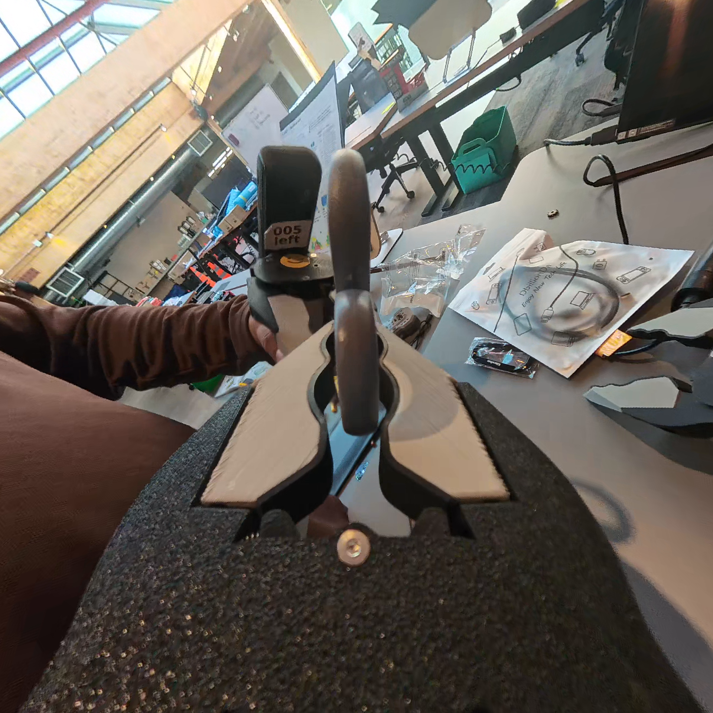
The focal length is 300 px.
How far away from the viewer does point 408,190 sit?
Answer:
288.5 centimetres.
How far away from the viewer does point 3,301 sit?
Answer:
31.1 centimetres.
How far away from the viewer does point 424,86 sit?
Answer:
173.1 centimetres.
